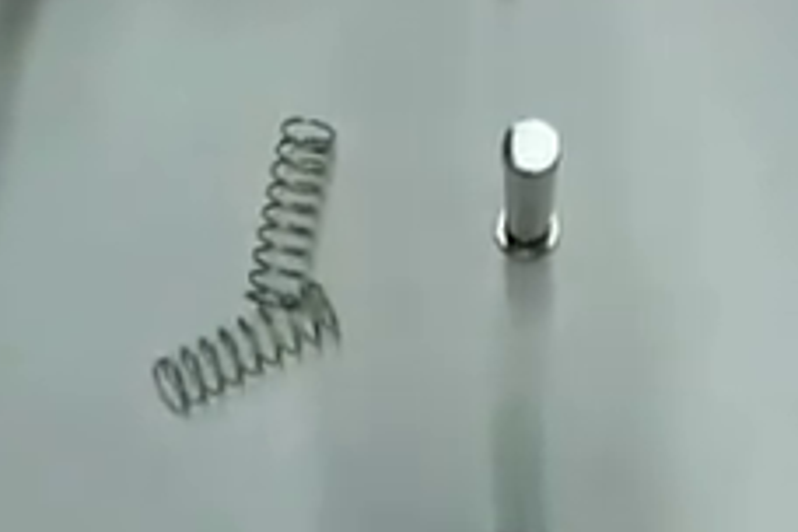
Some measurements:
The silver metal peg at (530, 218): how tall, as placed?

Around 59 millimeters.

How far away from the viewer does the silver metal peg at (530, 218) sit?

Around 174 millimeters.

